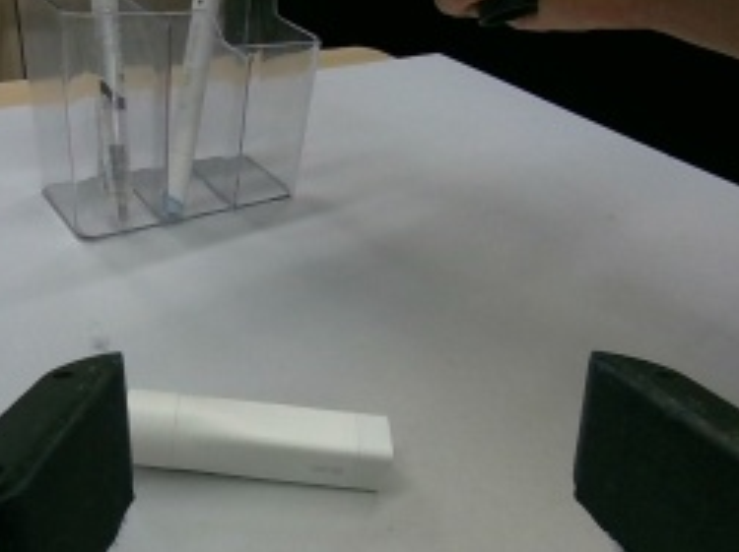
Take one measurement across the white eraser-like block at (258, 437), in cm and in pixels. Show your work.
True size ~ 2.4 cm
Edge pixels: (254, 475), (263, 401)
Size in the image = sqrt((263 - 254)**2 + (475 - 401)**2) = 75 px
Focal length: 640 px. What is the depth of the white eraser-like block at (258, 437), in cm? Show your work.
Depth = focal length * true size / size in the image = 640 * 2.4 / 75 = 20.5 cm
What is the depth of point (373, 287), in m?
0.310
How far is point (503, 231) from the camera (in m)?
0.375
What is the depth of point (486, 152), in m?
0.468
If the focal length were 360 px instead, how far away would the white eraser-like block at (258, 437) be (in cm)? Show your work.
Depth = focal length * true size / size in the image = 360 * 2.4 / 75 = 11.5 cm
